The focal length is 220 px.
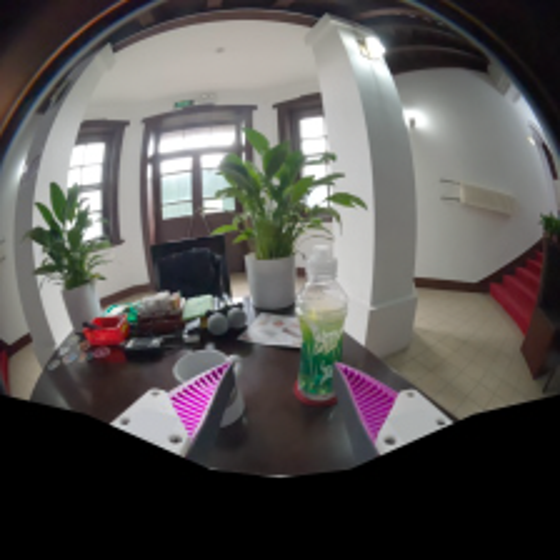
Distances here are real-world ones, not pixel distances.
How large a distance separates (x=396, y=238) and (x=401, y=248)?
0.082 metres

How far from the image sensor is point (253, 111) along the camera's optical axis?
9.385 ft

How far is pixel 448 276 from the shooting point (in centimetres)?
237.7

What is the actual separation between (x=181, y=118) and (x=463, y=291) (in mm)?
5161

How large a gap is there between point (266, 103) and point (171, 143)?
1798 millimetres

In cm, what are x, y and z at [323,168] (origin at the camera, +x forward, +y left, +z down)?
(335.2, -72.3, -187.9)

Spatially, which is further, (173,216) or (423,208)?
(173,216)

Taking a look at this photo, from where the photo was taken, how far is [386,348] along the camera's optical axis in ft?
4.400

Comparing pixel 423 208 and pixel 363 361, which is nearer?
pixel 363 361

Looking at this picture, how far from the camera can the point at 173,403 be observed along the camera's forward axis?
0.267 feet

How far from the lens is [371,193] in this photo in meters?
1.061

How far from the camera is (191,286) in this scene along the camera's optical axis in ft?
3.322

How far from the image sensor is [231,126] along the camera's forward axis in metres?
3.123

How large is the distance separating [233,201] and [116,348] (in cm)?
350.9

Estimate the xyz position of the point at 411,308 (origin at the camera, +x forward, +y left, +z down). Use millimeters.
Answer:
(1315, -901, 208)

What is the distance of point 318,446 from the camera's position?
225 mm

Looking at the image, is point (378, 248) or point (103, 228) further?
point (103, 228)

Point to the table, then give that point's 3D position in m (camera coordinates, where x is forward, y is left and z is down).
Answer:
[251, 426], at (0.266, 0.044, 0.218)
